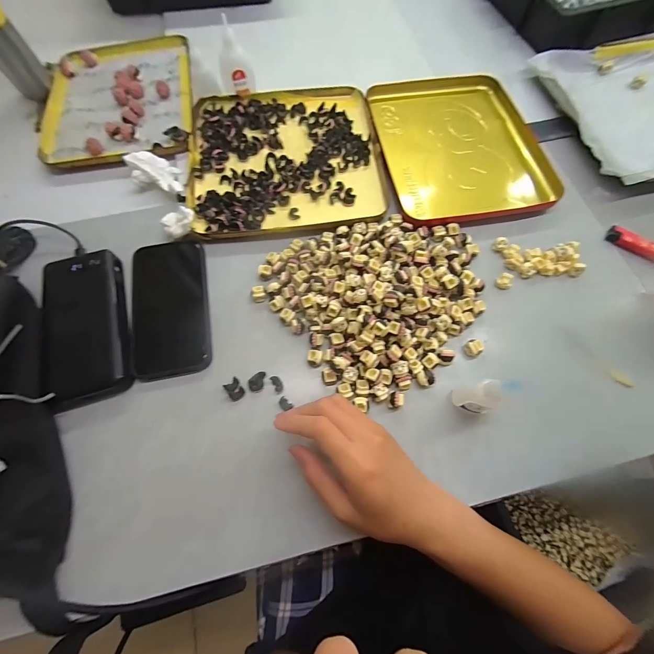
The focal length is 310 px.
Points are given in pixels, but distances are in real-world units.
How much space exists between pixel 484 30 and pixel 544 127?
24.4cm

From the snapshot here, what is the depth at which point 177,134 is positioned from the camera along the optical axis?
16.34 inches

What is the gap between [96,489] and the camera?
28.2cm

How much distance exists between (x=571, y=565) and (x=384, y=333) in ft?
2.985

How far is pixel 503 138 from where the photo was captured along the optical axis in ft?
1.401

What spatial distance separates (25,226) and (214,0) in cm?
52.1

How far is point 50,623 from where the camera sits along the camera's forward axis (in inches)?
9.66

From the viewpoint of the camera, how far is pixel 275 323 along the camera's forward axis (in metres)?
0.341

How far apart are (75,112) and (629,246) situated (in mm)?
750

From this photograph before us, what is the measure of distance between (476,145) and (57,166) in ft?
1.850

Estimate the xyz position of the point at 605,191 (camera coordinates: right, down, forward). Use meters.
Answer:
(0.345, -0.168, 0.389)

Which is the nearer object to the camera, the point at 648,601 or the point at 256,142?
the point at 256,142

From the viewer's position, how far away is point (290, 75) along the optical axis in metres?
0.504

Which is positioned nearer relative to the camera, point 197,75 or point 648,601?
point 197,75

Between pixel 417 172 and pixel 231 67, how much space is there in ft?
0.952

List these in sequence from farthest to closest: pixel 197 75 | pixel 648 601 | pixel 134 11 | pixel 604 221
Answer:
pixel 648 601 > pixel 134 11 > pixel 197 75 > pixel 604 221

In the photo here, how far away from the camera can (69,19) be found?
0.635 metres

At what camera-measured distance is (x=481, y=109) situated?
0.445 m

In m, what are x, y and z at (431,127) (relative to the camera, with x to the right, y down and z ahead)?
(0.148, -0.284, 0.446)

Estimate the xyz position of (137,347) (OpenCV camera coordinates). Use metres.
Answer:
(-0.193, 0.021, 0.319)

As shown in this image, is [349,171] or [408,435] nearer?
[408,435]

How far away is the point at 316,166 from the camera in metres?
0.410

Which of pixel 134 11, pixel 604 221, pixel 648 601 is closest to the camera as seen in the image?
pixel 604 221
